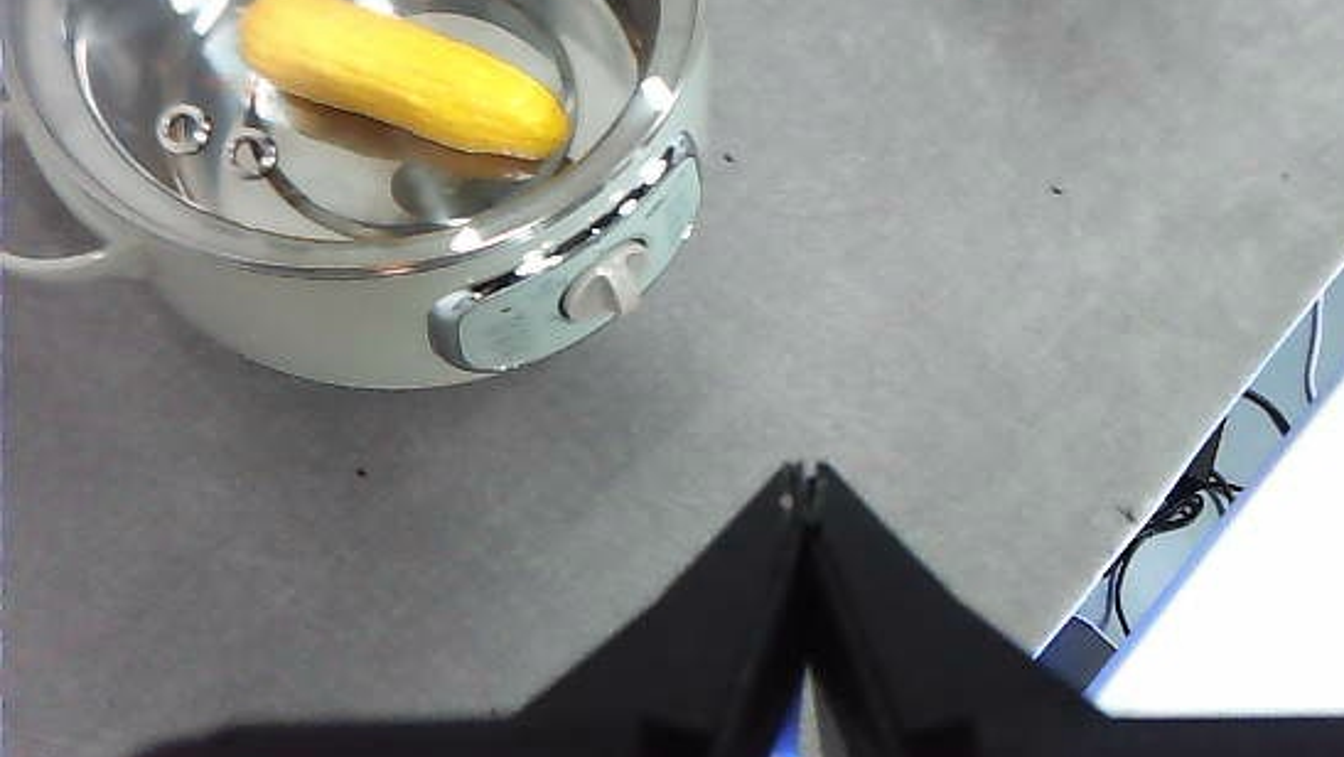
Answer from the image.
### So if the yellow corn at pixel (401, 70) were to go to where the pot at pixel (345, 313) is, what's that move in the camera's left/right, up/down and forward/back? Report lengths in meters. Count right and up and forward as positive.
(0.000, -0.093, -0.053)

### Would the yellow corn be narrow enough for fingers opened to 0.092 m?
Yes

